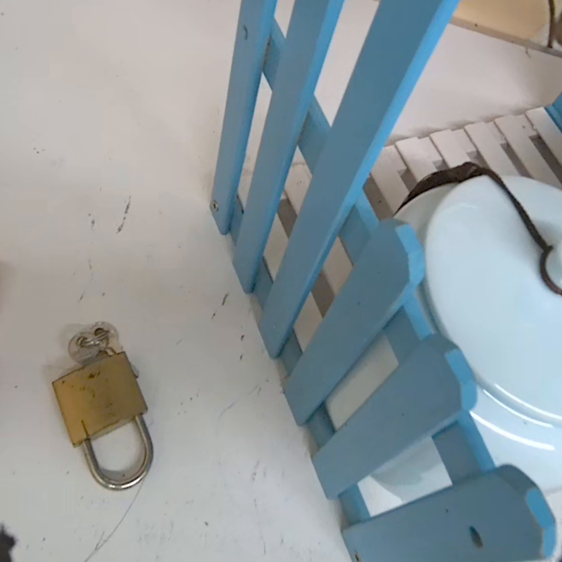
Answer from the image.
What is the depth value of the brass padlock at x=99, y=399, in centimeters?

27.4

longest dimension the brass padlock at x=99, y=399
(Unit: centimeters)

7.6

